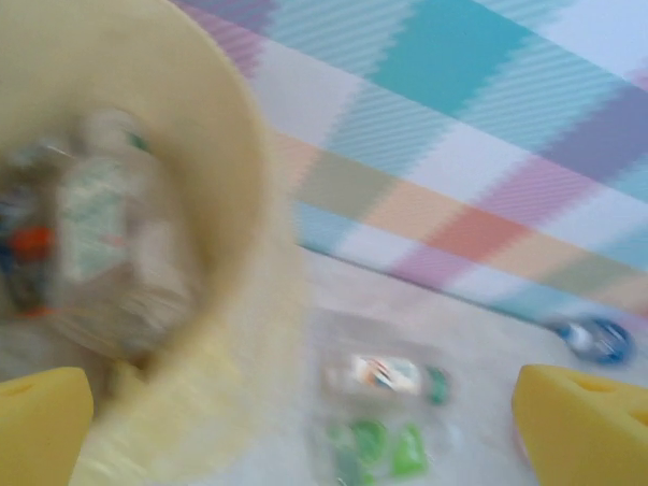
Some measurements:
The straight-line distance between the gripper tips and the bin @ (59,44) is 26.7 centimeters.
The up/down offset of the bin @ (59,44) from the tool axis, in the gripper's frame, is 6.2 centimeters up.
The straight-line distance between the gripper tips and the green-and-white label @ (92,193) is 16.9 centimeters.
